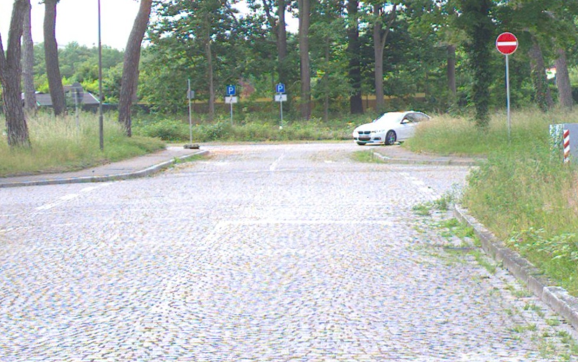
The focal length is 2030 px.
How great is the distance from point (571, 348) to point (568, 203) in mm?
7921

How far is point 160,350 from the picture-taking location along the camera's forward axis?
12.7m

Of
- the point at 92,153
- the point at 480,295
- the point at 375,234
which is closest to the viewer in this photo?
the point at 480,295

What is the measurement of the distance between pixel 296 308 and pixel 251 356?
2.73m

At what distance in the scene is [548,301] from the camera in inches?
644

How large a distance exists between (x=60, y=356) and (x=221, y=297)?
3.61 metres

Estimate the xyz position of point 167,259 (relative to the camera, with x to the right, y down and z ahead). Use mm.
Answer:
(-1175, 752, 19840)

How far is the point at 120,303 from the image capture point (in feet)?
51.4

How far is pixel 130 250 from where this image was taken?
68.9ft

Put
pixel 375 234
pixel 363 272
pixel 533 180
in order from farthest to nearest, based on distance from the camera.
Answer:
pixel 533 180
pixel 375 234
pixel 363 272

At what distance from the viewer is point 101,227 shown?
26.3 metres

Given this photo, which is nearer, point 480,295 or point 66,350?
point 66,350

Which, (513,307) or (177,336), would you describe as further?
(513,307)

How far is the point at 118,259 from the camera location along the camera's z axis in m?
20.2

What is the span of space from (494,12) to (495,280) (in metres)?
41.6

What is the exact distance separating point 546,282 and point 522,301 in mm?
1303

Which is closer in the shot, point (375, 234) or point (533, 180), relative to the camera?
point (375, 234)

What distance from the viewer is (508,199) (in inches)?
979

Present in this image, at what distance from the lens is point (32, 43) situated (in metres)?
53.5

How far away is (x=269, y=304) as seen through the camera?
15.5 m

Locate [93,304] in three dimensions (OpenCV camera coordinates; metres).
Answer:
(-1.51, 0.94, 15.75)

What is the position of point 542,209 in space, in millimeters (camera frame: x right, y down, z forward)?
(2628, 289, 20981)

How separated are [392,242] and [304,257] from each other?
2.25 meters
